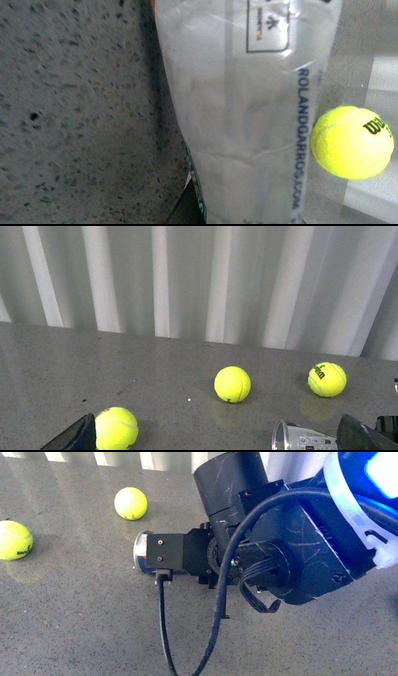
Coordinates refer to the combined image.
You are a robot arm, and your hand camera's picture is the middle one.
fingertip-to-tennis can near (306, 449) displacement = Right by 5.6 in, down by 8.3 in, forward by 7.6 in.
